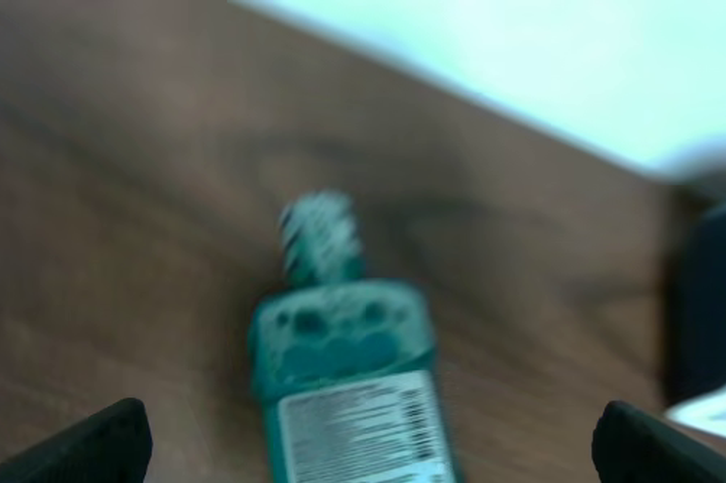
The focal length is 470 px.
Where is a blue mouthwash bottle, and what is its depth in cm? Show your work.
Location: (342, 333)
Endpoints: (253, 383), (434, 348)
Size in the image = √((434 − 253)² + (383 − 348)²) = 184 px
Actual size ≈ 6.8 cm
Distance = focal length × actual size / size in the image = 470 × 6.8 / 184 = 17.4 cm
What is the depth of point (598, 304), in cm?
25.9
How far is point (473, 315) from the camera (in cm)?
23.8
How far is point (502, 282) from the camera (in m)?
0.249
